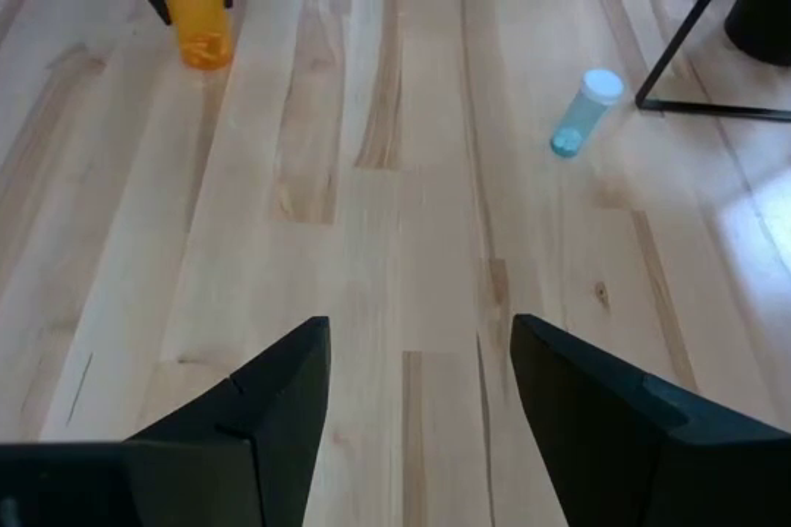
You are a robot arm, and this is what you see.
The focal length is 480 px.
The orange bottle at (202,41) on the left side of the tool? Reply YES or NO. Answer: YES
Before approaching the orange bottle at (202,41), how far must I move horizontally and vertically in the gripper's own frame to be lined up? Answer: Move 146mm to the left and 86mm up.
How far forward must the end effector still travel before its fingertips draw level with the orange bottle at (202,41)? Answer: 287mm ahead.
